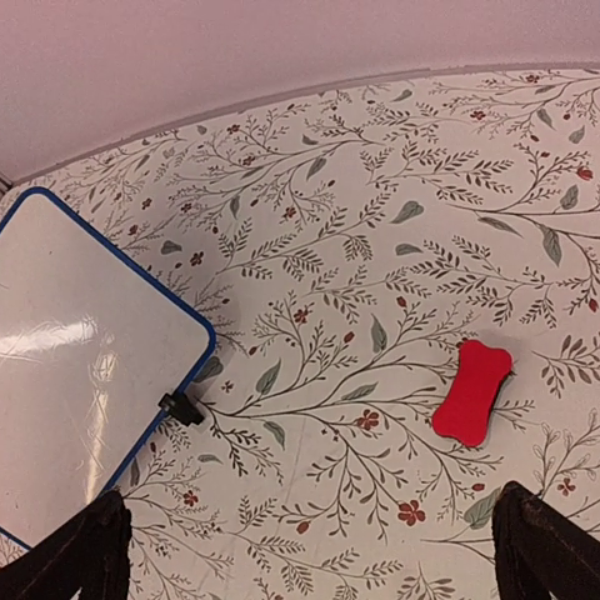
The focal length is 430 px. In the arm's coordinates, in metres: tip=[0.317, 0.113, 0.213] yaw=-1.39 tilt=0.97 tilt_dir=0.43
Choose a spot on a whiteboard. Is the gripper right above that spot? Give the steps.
Whiteboard: pixel (51, 359)
Spot straight below the gripper: (413, 502)
Error right in the picture ~ -0.257 m
Error up in the picture ~ 0.104 m
Picture right, in the arm's axes = (cos(yaw), sin(yaw)) = (cos(-1.39), sin(-1.39)) = (0.180, -0.984)
Picture up, in the arm's axes = (-sin(yaw), cos(yaw)) = (0.984, 0.180)
Move = error right * picture right + error up * picture up = -0.257 * (0.180, -0.984) + 0.104 * (0.984, 0.180) = (0.056, 0.272) m
Goal = tip + move = (0.317, 0.113) + (0.056, 0.272) = (0.373, 0.385) m
Distance to move = sqrt(0.056**2 + 0.272**2) = 0.278 m
Lined up (within 0.02 m)? 0.278 >= 0.02, so no
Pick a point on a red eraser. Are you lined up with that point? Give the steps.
Red eraser: pixel (460, 419)
Spot straight below the gripper: (413, 502)
Error right in the picture ~ 0.038 m
Error up in the picture ~ 0.051 m
Picture right, in the arm's axes = (cos(yaw), sin(yaw)) = (cos(-1.39), sin(-1.39)) = (0.180, -0.984)
Picture up, in the arm's axes = (-sin(yaw), cos(yaw)) = (0.984, 0.180)
Move = error right * picture right + error up * picture up = 0.038 * (0.180, -0.984) + 0.051 * (0.984, 0.180) = (0.057, -0.028) m
Goal = tip + move = (0.317, 0.113) + (0.057, -0.028) = (0.374, 0.085) m
Distance to move = sqrt(0.057**2 + (-0.028)**2) = 0.064 m
Lined up (within 0.02 m)? 0.064 >= 0.02, so no
